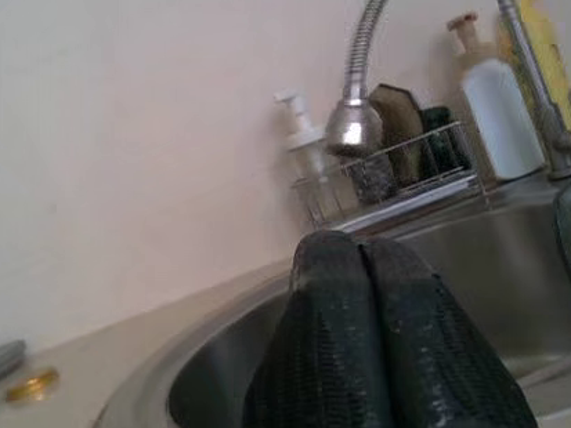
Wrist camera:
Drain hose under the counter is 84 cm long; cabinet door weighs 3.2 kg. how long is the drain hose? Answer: The drain hose is 84 cm long.
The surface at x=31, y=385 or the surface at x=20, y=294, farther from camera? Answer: The surface at x=20, y=294.
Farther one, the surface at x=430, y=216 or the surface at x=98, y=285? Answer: The surface at x=98, y=285.
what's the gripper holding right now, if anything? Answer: nothing visible
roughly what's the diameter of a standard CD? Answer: A standard CD is about 12 cm across.
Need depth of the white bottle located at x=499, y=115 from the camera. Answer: 22.5 inches.
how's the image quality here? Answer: It's a bit soft and grainy, and the camera view is tilted.
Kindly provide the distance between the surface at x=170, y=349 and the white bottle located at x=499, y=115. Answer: 15.7 inches.
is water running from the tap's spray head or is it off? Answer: off
